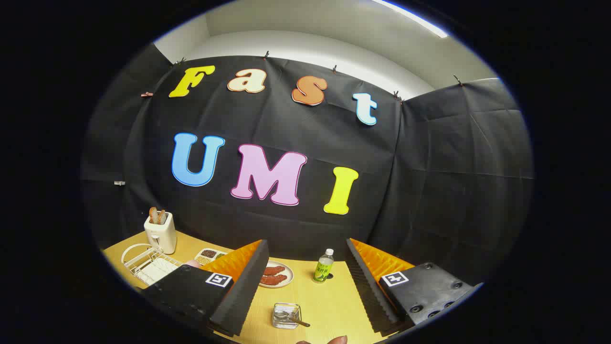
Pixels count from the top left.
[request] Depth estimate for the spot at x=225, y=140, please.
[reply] 69.6 cm.
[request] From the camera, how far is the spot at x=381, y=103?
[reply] 88.5 cm.
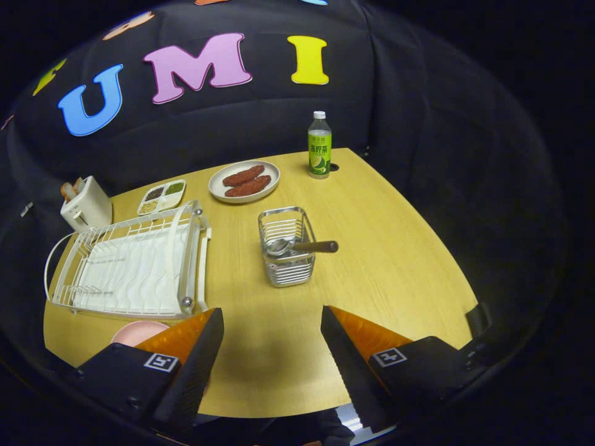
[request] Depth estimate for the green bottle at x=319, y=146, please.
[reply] 46.6 cm.
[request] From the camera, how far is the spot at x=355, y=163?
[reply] 60.9 cm.
